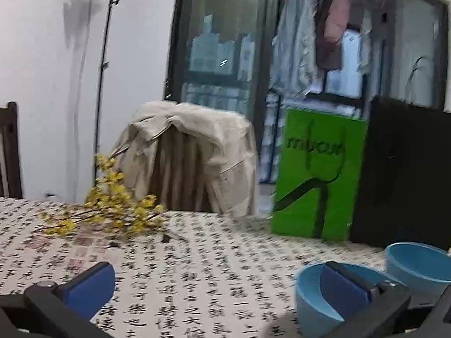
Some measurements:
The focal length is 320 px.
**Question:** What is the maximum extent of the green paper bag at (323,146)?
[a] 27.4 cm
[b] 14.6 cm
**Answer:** [a]

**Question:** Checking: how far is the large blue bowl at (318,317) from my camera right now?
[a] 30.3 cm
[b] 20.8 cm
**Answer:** [a]

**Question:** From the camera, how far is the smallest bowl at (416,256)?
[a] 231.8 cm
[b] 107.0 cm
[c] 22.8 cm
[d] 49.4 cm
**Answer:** [d]

